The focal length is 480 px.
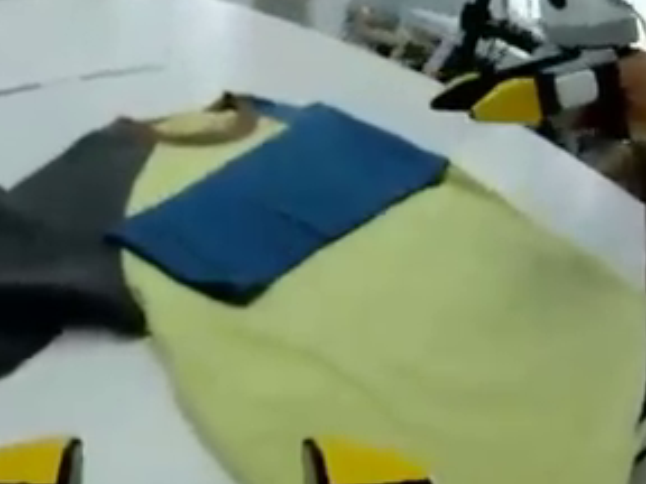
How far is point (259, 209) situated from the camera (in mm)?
309

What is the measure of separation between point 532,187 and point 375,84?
271 mm

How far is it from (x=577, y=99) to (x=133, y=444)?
322 mm

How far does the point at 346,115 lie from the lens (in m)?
0.467

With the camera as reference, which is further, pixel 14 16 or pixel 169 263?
pixel 14 16

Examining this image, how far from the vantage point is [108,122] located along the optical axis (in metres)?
0.363

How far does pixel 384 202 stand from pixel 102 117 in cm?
24.6

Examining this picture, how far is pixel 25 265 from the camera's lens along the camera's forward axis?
0.211m

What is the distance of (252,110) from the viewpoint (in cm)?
43.1

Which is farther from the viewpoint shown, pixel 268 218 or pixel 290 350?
pixel 268 218

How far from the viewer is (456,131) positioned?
0.577 meters

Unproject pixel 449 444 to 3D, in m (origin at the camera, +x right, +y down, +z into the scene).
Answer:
(0.063, 0.091, 0.201)

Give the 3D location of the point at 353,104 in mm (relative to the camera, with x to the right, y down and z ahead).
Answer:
(41, -161, 547)

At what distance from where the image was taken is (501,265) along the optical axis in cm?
34.0

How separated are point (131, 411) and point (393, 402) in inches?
4.64

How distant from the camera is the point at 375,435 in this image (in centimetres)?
19.6

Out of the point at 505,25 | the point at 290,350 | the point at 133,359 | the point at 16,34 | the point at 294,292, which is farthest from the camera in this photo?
the point at 505,25
